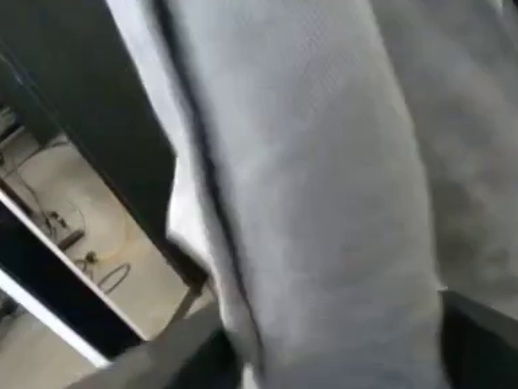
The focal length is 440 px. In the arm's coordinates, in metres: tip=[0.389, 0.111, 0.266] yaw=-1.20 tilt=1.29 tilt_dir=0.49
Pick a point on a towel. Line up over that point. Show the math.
Towel: pixel (378, 187)
Going straight down, the gripper lands at: (341, 307)
Error right in the image: about 0.018 m
Error up in the image: about -0.009 m, ignoring height (the point only appears above the landing spot because of the viewpoint)
Image right, in the arm's axes = (cos(yaw), sin(yaw)) = (cos(-1.20), sin(-1.20)) = (0.362, -0.932)
Image up, in the arm's axes = (-sin(yaw), cos(yaw)) = (0.932, 0.362)
Move = error right * image right + error up * image up = 0.018 * (0.362, -0.932) + (-0.009) * (0.932, 0.362) = (-0.002, -0.020) m
Target = tip + move = (0.389, 0.111) + (-0.002, -0.020) = (0.387, 0.091) m
Distance to move = sqrt((-0.002)^2 + (-0.020)^2) = 0.02010 m
Lined up before moving (within 0.02 m)? 0.02010 >= 0.02, so no
